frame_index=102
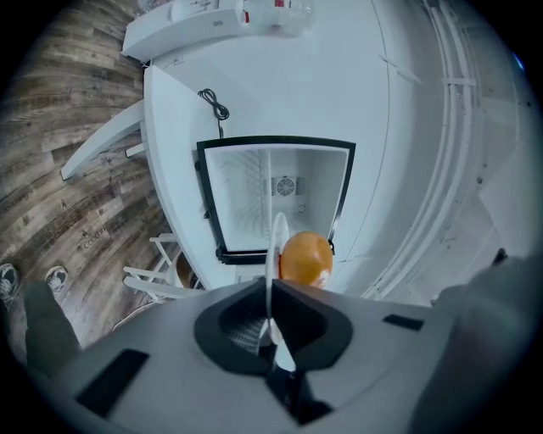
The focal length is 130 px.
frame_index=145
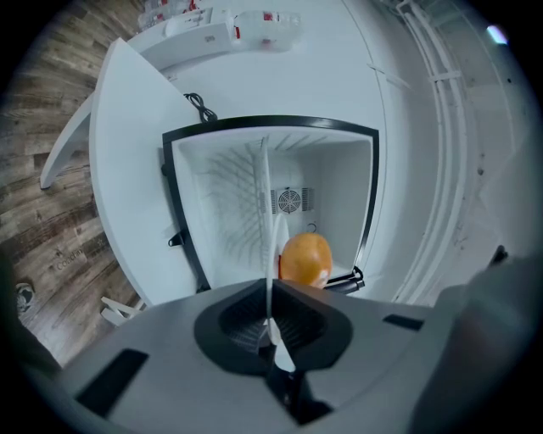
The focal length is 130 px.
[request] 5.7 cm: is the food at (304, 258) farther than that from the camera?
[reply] yep
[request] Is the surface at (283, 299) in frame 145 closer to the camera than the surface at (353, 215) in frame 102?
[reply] yep
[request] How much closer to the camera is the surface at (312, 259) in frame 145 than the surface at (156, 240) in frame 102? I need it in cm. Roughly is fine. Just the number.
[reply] 68
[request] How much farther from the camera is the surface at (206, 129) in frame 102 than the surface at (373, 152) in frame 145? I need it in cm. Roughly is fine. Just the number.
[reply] 15
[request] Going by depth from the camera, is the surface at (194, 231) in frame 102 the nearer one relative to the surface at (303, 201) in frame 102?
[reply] yep
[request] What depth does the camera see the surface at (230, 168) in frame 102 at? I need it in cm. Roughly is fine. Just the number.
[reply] 51
